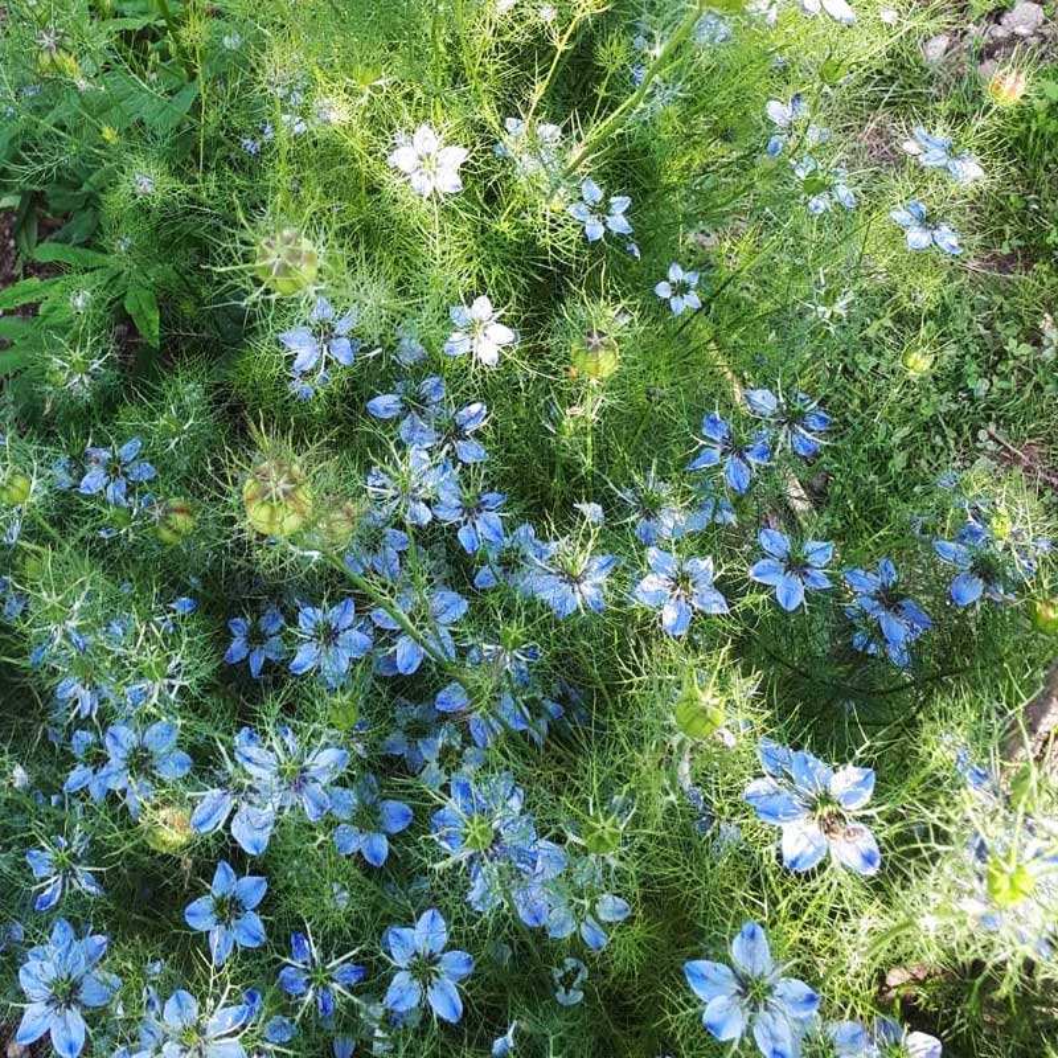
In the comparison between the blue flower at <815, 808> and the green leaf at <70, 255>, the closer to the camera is the blue flower.
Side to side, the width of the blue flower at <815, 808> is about 3.4 cm.
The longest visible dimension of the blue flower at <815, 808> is 5.2 cm.
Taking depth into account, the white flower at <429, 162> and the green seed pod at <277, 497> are 19.5 cm apart.
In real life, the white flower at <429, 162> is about 3.2 cm long.
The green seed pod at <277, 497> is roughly 2.1 cm across.
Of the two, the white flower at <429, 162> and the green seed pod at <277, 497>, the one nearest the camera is the green seed pod.
